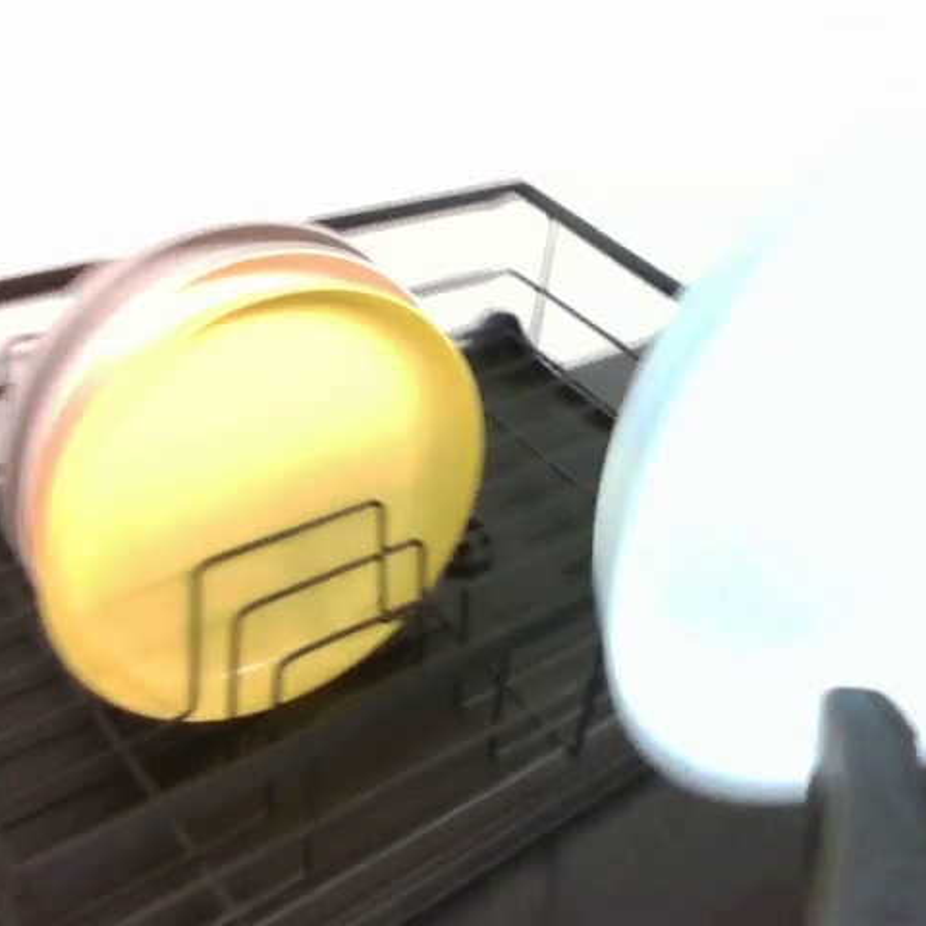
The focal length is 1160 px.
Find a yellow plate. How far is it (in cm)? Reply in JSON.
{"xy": [284, 409], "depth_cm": 47.8}
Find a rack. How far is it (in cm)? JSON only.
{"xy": [348, 805], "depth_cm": 49.8}
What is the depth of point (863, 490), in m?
0.289
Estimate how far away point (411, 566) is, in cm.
54.9
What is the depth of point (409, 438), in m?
0.528
